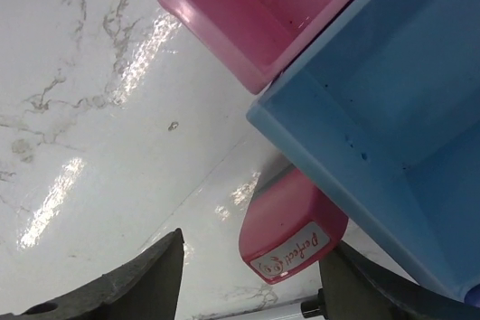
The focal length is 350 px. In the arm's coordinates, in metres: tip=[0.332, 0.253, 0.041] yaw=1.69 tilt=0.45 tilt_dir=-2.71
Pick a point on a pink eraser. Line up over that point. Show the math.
Pink eraser: at (286, 234)
Going straight down, the gripper lands at: (259, 209)
Error right in the picture ≈ 0.016 m
Error up in the picture ≈ 0.020 m, after correcting for the viewing angle (in raw pixels, the point is below the landing spot)
Picture right, in the arm's axes = (cos(yaw), sin(yaw)) = (cos(1.69), sin(1.69)) = (-0.119, 0.993)
Picture up, in the arm's axes = (-sin(yaw), cos(yaw)) = (-0.993, -0.119)
Move = error right × picture right + error up × picture up = 0.016 × (-0.119, 0.993) + 0.020 × (-0.993, -0.119) = (-0.022, 0.014) m
New position = tip + move = (0.332, 0.253) + (-0.022, 0.014) = (0.310, 0.267) m
Length of the move = √((-0.022)² + 0.014²) = 0.026 m
Already lined up (within 0.02 m)? 0.026 ≥ 0.02, so no
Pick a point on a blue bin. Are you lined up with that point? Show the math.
Blue bin: at (402, 136)
Going straight down, the gripper lands at: (259, 209)
Error right in the picture ≈ 0.060 m
Error up in the picture ≈ 0.040 m
Picture right, in the arm's axes = (cos(yaw), sin(yaw)) = (cos(1.69), sin(1.69)) = (-0.119, 0.993)
Picture up, in the arm's axes = (-sin(yaw), cos(yaw)) = (-0.993, -0.119)
Move = error right × picture right + error up × picture up = 0.060 × (-0.119, 0.993) + 0.040 × (-0.993, -0.119) = (-0.047, 0.055) m
New position = tip + move = (0.332, 0.253) + (-0.047, 0.055) = (0.285, 0.308) m
Length of the move = √((-0.047)² + 0.055²) = 0.072 m
Lined up (within 0.02 m)? 0.072 ≥ 0.02, so no
